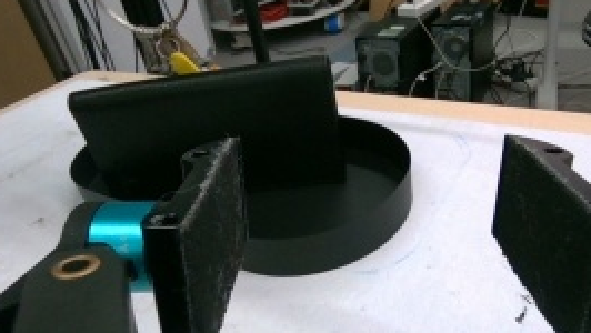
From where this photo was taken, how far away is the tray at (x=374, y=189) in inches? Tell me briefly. The tray at (x=374, y=189) is at a depth of 13.8 in.
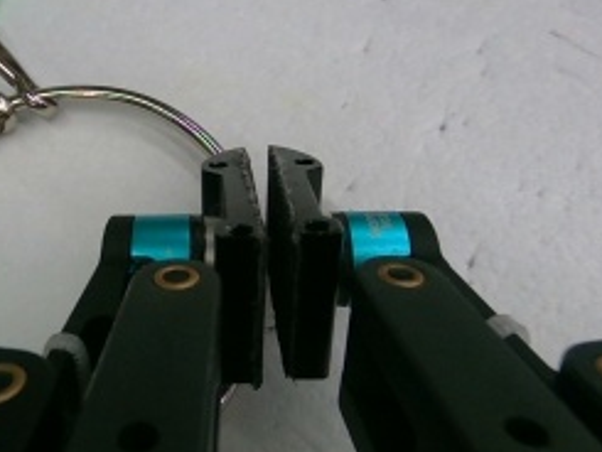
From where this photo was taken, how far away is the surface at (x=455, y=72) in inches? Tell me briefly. The surface at (x=455, y=72) is at a depth of 5.4 in.
